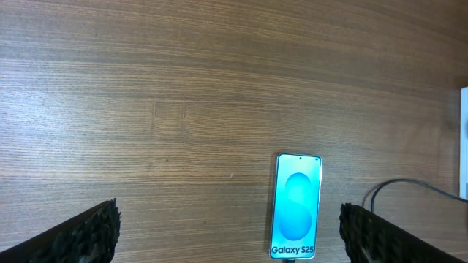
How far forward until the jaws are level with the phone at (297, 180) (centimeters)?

About 20.1 cm.

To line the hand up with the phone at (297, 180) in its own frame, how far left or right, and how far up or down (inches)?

Right: 3.6 in; down: 5.4 in.

